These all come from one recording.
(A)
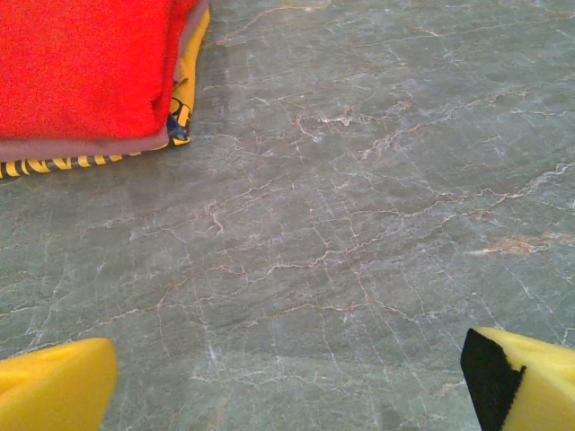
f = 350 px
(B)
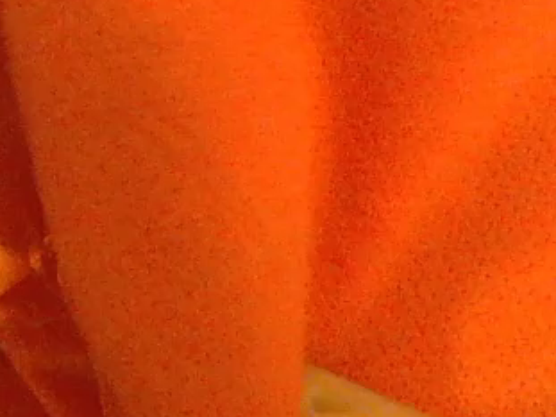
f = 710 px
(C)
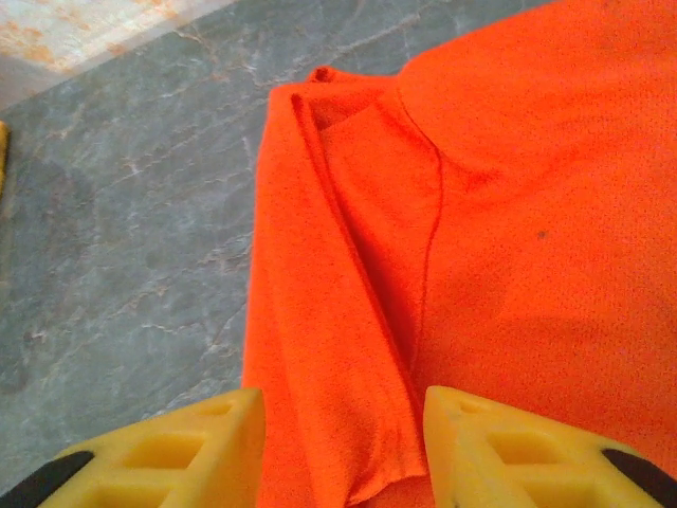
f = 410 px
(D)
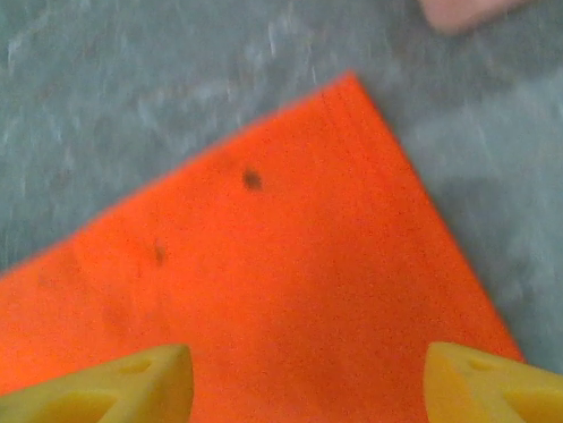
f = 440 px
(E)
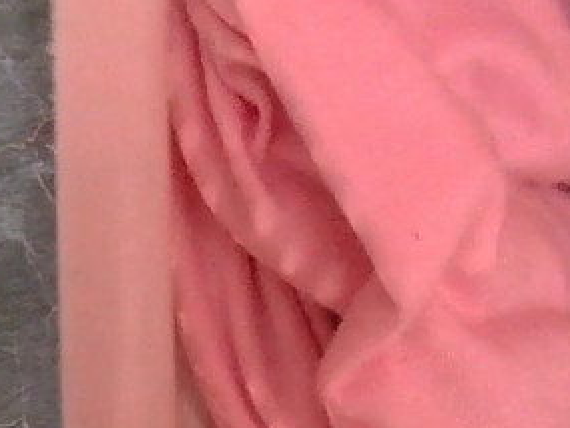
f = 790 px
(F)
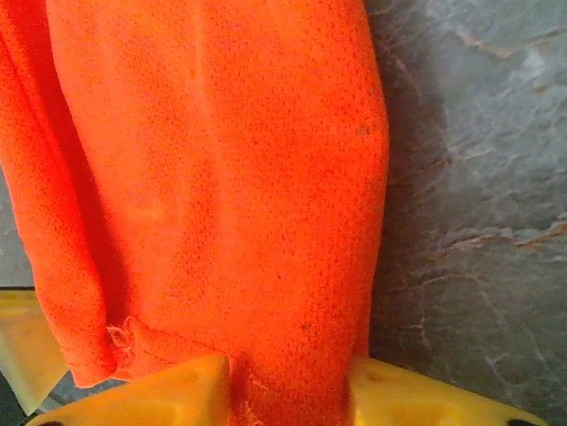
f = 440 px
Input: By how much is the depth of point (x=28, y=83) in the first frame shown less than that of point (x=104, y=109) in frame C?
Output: 12.6 centimeters
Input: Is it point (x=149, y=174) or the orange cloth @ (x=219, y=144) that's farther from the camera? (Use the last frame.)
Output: Point (x=149, y=174)
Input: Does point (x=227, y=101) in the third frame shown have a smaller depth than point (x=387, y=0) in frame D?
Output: No
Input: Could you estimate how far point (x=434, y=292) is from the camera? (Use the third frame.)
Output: 14.6 centimeters
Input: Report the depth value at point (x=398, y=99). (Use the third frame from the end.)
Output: 15.1 centimeters
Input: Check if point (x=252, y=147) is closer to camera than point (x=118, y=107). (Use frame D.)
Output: Yes
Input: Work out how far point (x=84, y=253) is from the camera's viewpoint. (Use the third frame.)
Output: 28.7 centimeters
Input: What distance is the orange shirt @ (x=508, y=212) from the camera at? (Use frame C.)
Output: 13.9 centimeters
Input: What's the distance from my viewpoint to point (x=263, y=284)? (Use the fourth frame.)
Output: 16.6 centimeters
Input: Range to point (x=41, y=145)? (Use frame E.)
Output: 15.4 centimeters
